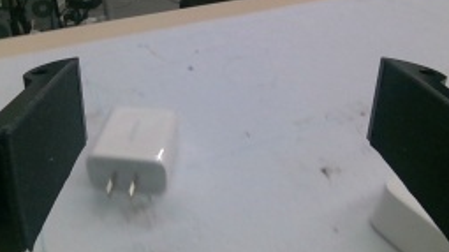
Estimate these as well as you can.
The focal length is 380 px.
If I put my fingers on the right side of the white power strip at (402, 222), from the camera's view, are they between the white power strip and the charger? No.
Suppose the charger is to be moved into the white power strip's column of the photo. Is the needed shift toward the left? No.
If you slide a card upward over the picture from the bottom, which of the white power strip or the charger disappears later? The charger.
